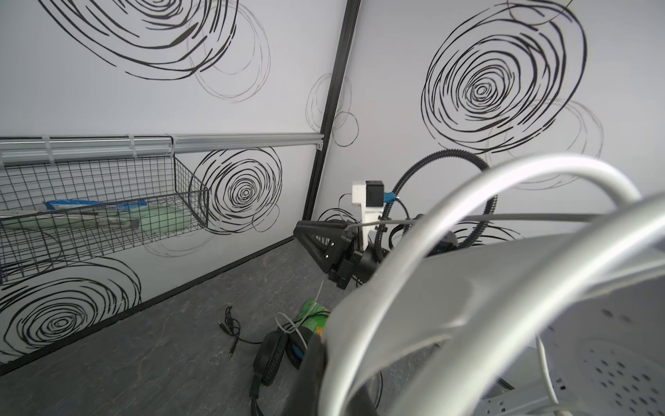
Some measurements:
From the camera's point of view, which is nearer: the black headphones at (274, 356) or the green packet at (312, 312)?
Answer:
the black headphones
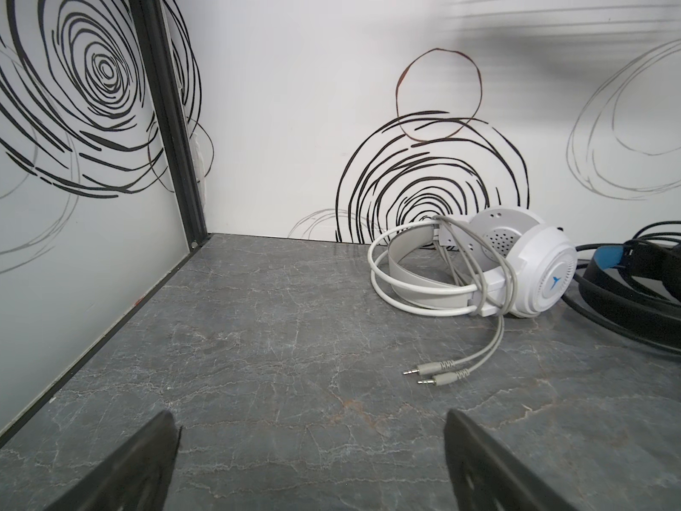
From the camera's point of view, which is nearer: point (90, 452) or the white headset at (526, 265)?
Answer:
point (90, 452)
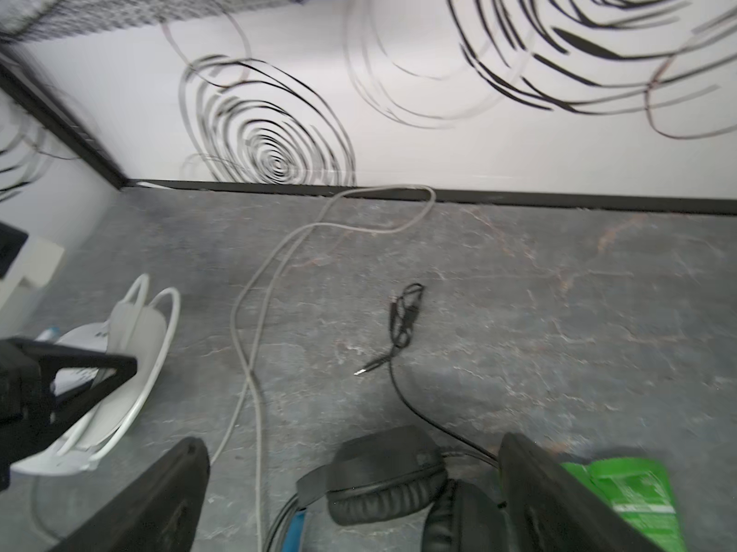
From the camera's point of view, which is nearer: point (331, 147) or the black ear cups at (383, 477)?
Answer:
the black ear cups at (383, 477)
